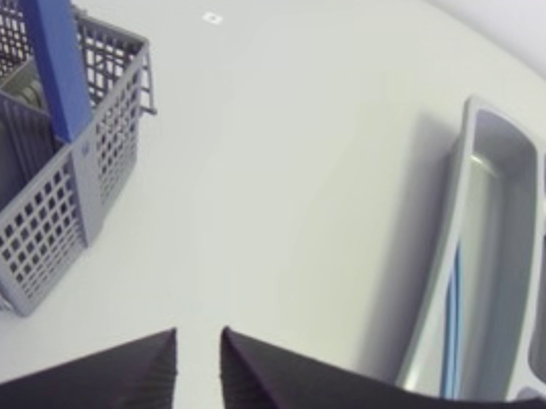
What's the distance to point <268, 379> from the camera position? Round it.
7 cm.
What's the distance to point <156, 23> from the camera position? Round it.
43 cm.
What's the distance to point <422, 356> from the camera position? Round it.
27 cm.
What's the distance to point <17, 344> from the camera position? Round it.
25 cm.
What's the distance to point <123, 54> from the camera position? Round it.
25 cm.
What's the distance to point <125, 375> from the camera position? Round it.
6 cm.
